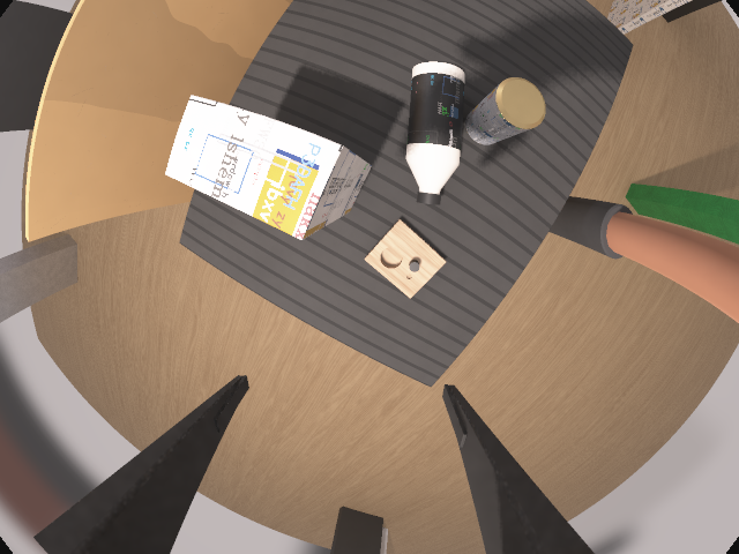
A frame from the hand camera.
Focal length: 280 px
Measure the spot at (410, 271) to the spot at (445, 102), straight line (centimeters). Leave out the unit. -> 22.4
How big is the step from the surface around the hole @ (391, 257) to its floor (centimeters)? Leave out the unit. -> 1.2
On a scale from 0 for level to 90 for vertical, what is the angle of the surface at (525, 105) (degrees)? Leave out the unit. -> 0
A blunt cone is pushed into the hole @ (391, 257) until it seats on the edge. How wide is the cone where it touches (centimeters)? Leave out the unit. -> 3.0
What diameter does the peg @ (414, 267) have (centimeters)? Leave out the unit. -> 1.4
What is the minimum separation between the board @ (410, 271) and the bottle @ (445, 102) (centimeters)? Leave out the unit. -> 3.5
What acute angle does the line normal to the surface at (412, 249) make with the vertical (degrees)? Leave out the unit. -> 0
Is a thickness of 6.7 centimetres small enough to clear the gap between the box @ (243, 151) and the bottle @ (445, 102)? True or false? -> False
